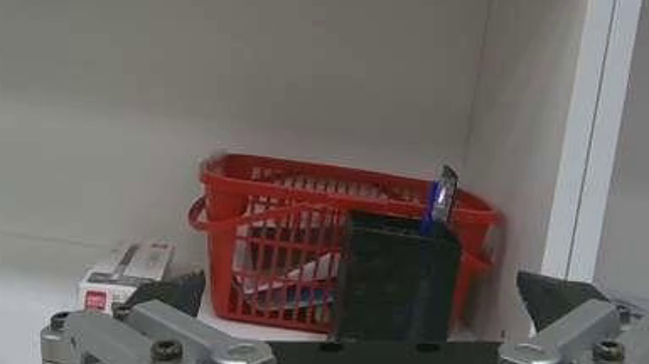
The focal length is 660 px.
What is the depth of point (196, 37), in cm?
66.5
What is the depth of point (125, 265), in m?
0.552
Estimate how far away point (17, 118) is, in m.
0.659
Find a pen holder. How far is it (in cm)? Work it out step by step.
Position in the image: (396, 278)
Edge pixels: (339, 274), (452, 291)
Apparent size = √((452 - 339)² + (291 - 274)²) = 114 px
Real size ≈ 7.4 cm
Depth = focal length · real size / apparent size = 660 · 7.4 / 114 = 42.8 cm
